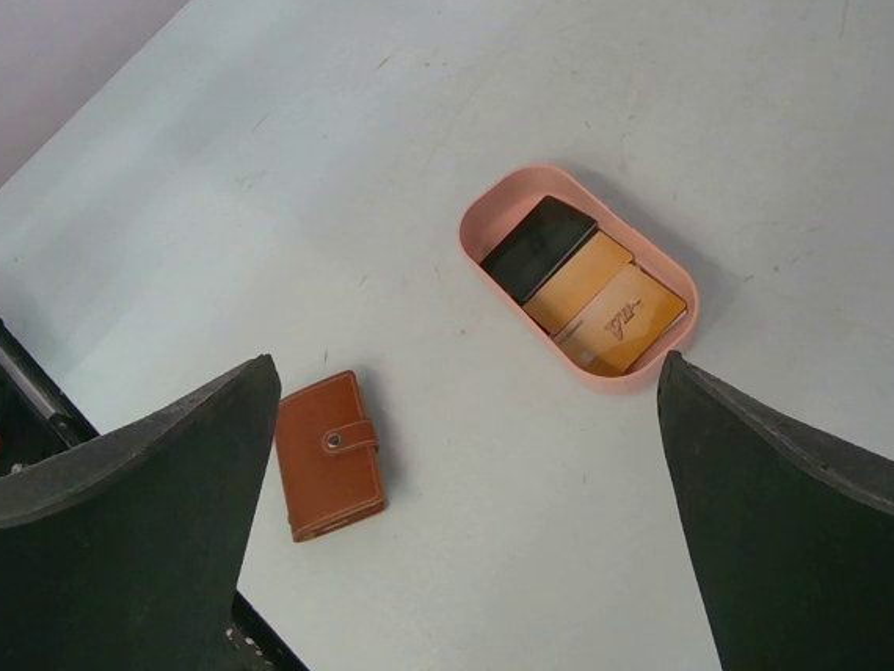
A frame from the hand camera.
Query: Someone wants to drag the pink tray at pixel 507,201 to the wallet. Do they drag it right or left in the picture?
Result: Left
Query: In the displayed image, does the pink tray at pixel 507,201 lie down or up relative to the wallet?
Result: Up
